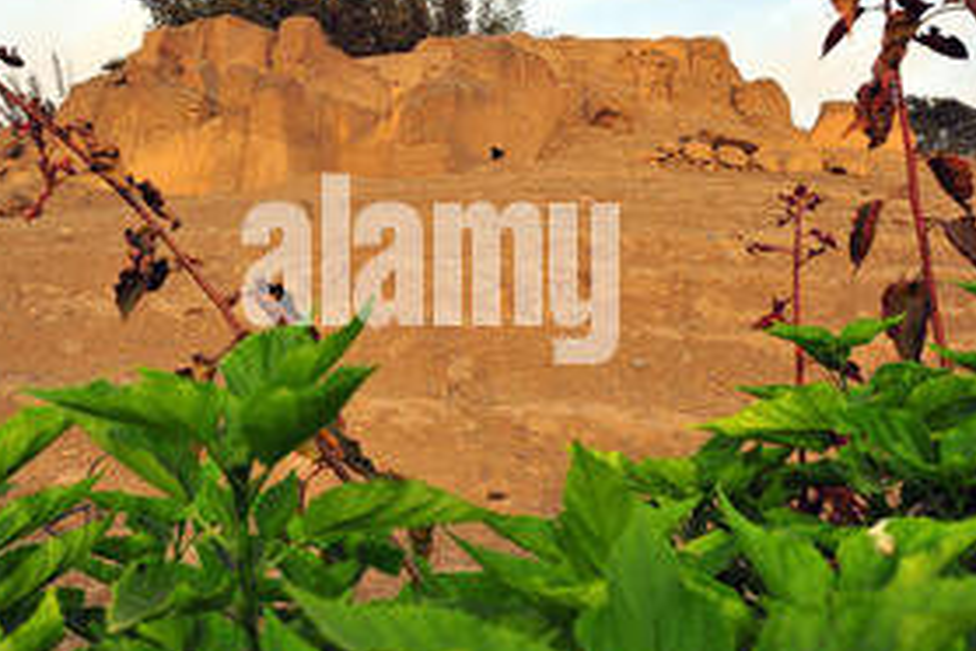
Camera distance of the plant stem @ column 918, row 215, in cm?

60.6cm

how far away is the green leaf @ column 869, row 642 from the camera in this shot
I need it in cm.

34.6cm

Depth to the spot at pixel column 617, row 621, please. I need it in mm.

352mm

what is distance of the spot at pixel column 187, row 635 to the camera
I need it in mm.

401mm

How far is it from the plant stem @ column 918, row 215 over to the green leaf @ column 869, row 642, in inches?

12.6in

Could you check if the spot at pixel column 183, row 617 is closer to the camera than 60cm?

Yep

